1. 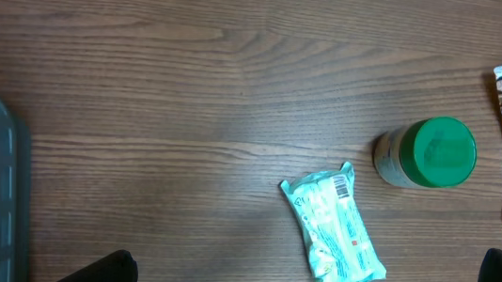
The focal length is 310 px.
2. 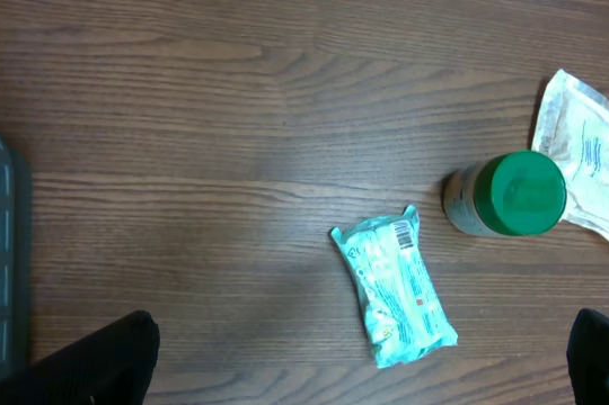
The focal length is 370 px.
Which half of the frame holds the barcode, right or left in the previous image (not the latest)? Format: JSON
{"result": "right"}
